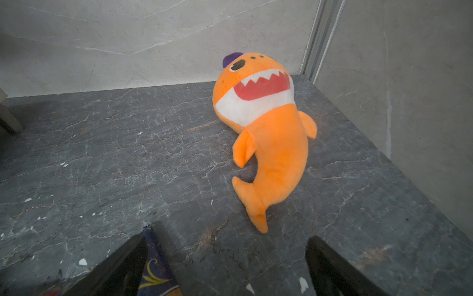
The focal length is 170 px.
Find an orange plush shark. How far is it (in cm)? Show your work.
Location: (255, 107)
Edge pixels: (249, 53), (285, 199)
Span in pixels = √((285 − 249)² + (199 − 53)²) = 150 px
Real span ≈ 18.7 cm
Depth = focal length × real span ÷ span in pixels = 170 × 18.7 ÷ 150 = 21.2 cm
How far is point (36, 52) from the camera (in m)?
0.35
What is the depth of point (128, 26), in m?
0.34
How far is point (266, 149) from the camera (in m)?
0.20
